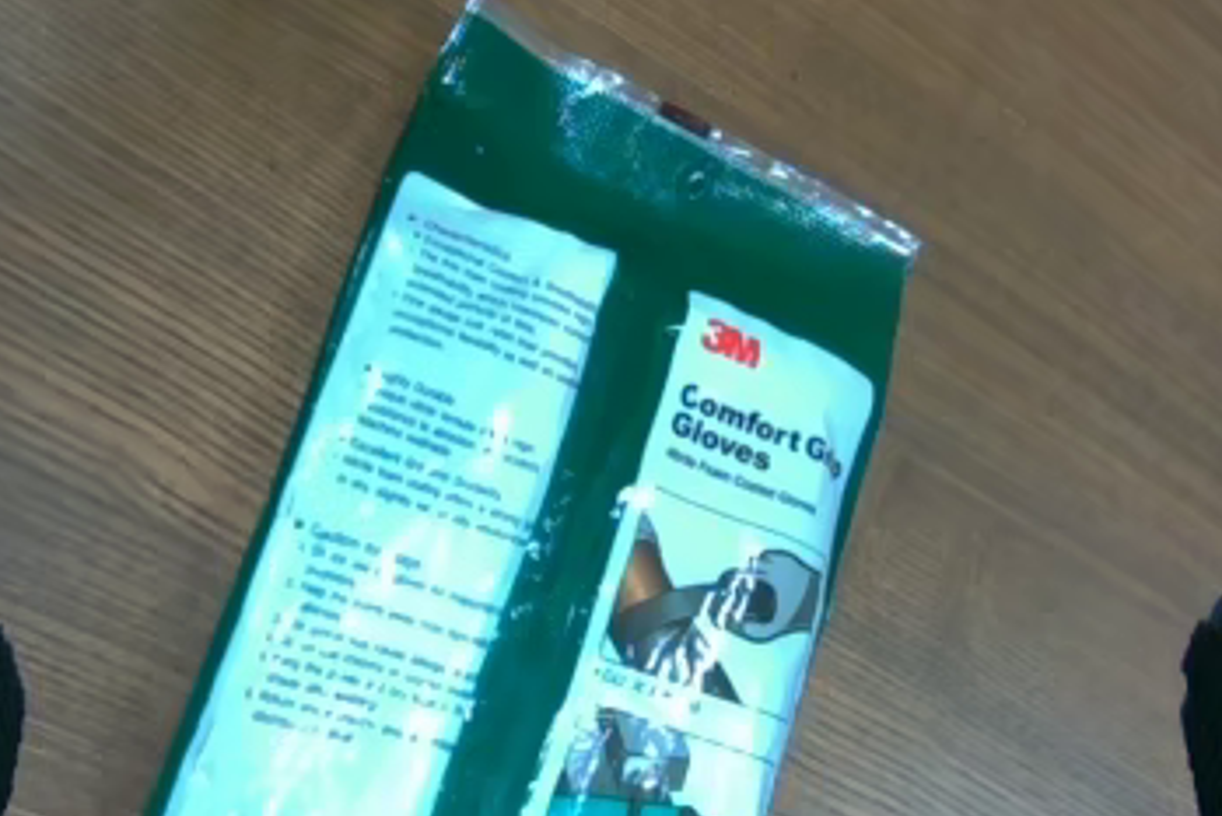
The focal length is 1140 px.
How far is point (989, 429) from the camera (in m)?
0.313
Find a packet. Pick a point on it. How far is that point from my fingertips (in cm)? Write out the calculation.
Where the fingertips would meet: pixel (596, 668), depth ≈ 9.5 cm
Packet: pixel (491, 702), depth ≈ 23.0 cm
Forward = object depth - fingertip depth = 23.0 - 9.5 = 13.5 cm
Right of the fingertips ≈ -2.3 cm
Down from the fingertips ≈ 5.5 cm
Straight-line distance = sqrt(forward^2 + right^2 + down^2) = sqrt(13.5^2 + (-2.3)^2 + 5.5^2) = 14.8 cm
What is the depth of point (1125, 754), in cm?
31.1
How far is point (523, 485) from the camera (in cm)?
24.0
